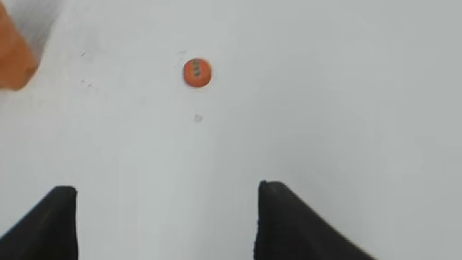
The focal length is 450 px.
For my lab report, what is the width of the small orange cap? Use a full sentence.

To grasp the small orange cap, the gripper must open about 2.8 cm.

